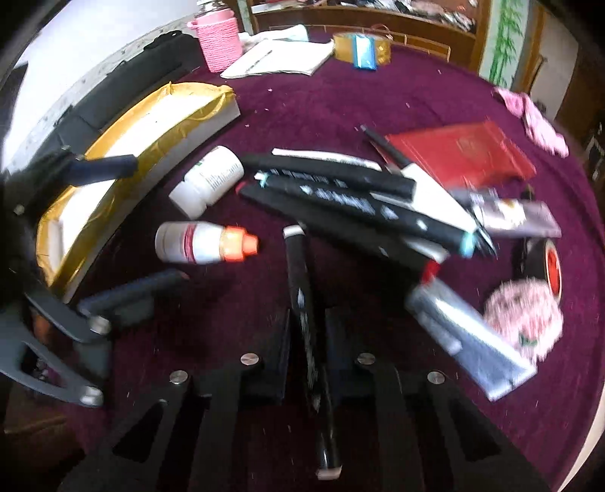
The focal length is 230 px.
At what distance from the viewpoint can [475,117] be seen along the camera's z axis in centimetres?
23.6

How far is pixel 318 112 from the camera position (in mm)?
242

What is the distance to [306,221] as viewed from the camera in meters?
0.155

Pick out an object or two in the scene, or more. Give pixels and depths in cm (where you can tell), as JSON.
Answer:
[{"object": "black marker", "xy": [299, 265], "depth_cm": 14.5}, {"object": "pink knitted cup", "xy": [219, 38]}, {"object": "orange-capped bottle", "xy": [204, 242], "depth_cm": 14.9}, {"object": "red booklet", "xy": [461, 151], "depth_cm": 16.6}, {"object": "tape roll", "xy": [545, 261]}, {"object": "silver tube", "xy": [469, 341], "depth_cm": 10.2}]

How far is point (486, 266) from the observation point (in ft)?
0.465

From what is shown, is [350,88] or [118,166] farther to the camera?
[350,88]

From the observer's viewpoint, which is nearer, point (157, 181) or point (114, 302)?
point (114, 302)

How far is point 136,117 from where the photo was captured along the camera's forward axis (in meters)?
0.258

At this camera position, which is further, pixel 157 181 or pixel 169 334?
pixel 157 181

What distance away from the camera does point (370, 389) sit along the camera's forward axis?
6.5 cm

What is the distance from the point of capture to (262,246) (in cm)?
16.9

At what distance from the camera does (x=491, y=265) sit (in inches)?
5.55

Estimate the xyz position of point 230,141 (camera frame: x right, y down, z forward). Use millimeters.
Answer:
(-83, -129, 232)

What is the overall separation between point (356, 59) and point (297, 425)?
18.43 inches

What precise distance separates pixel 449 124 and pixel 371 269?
9.60 inches

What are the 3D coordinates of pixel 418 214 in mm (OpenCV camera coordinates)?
(63, -23, 115)

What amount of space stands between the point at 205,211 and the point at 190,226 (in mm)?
42
